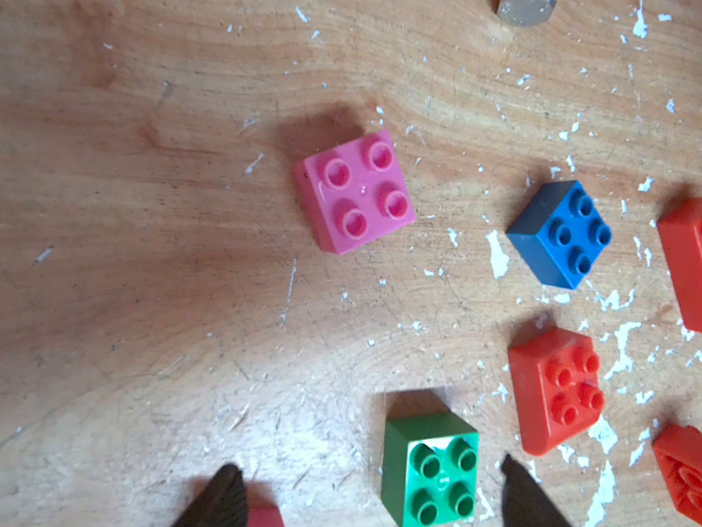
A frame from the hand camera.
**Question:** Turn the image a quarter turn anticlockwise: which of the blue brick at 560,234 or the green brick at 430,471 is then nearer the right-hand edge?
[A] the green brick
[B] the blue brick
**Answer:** A

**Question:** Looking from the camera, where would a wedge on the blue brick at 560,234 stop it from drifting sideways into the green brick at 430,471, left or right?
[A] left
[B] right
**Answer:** A

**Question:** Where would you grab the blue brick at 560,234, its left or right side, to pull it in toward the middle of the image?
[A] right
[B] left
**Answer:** B

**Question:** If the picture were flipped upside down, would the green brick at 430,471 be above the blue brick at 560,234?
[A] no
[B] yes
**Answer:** B

